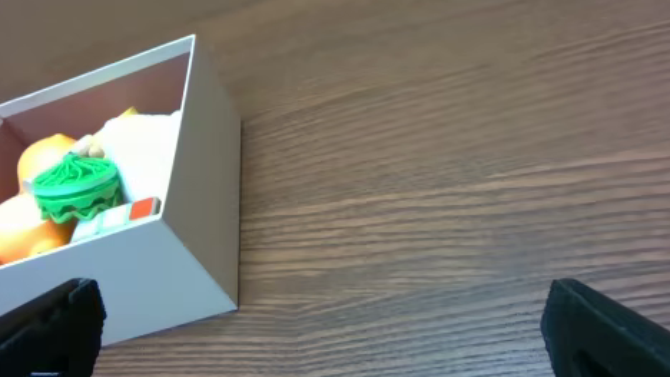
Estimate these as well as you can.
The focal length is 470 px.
Prompt: Does the end effector need a leftward or rightward shift to align with the box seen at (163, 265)?
Options: left | right
Response: left

Prompt: How far past the fingertips, in the pointing direction, is the box?
Options: 17 centimetres | 12 centimetres
Response: 12 centimetres

